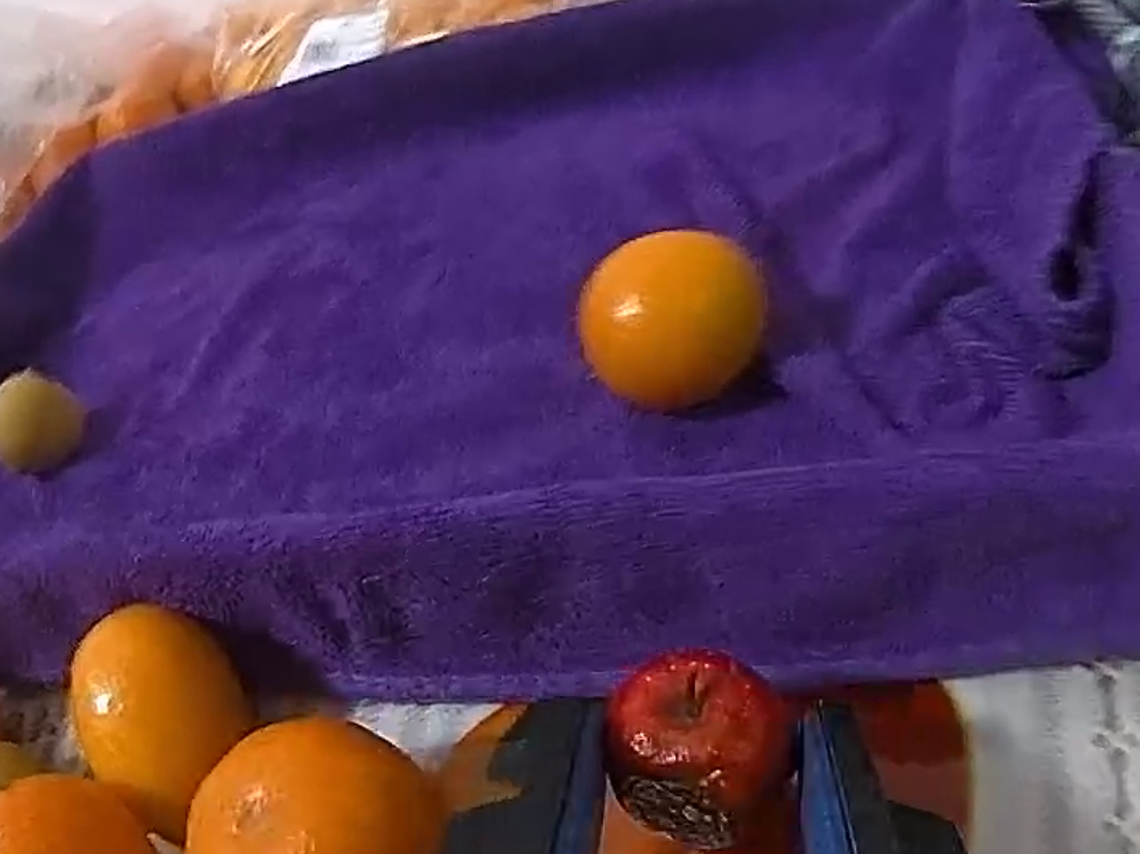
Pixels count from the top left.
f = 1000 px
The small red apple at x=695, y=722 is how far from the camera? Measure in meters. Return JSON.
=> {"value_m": 0.115}
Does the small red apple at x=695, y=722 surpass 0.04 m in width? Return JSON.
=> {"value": false}
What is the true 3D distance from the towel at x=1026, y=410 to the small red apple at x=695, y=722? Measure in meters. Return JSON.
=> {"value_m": 0.090}
